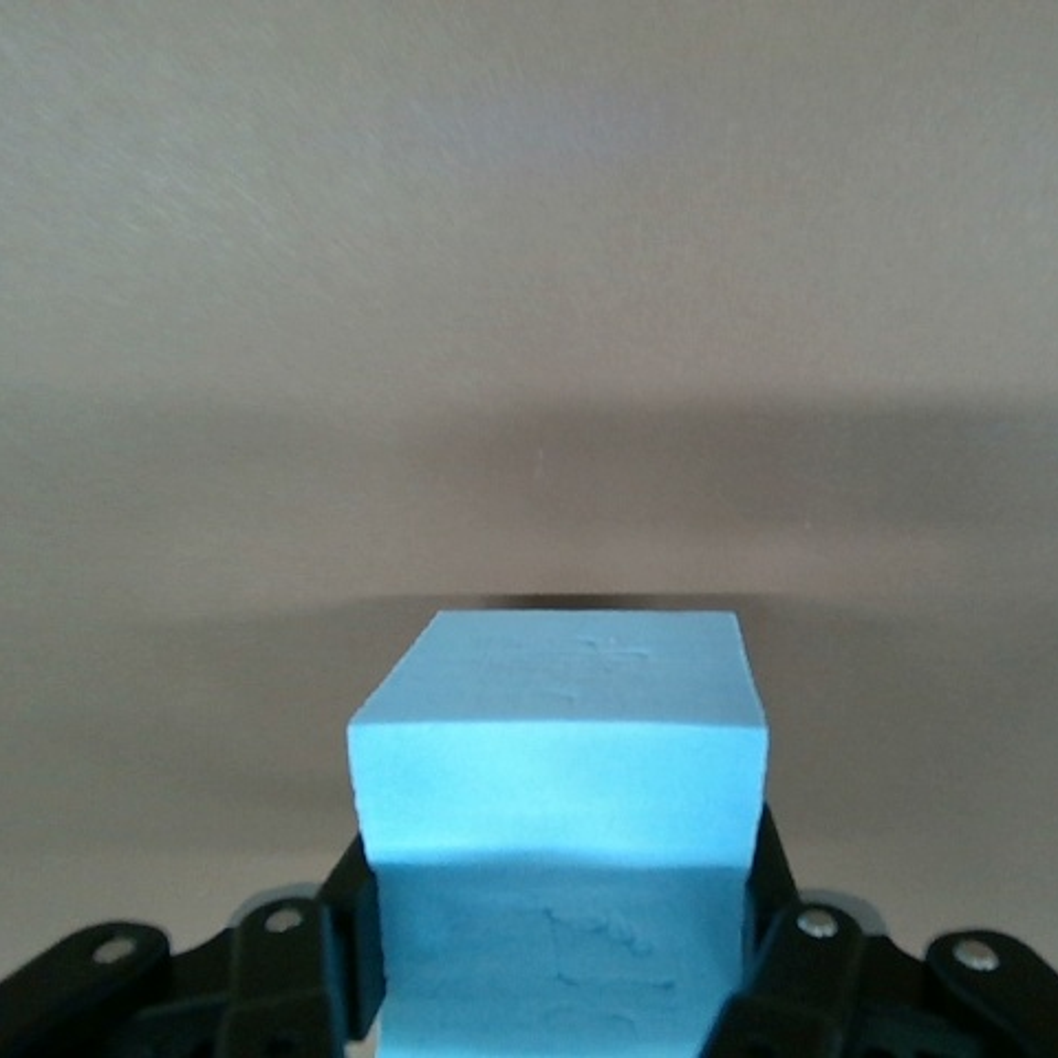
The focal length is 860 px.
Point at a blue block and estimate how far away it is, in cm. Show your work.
Location: (558, 765)
Endpoints: (362, 834), (754, 834)
Span in pixels = 754 - 362 = 392 px
Real span ≈ 5.6 cm
Depth = focal length · real span / span in pixels = 860 · 5.6 / 392 = 12.3 cm
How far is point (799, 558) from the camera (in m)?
0.206
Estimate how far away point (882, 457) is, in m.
0.201
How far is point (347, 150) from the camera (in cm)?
17.8
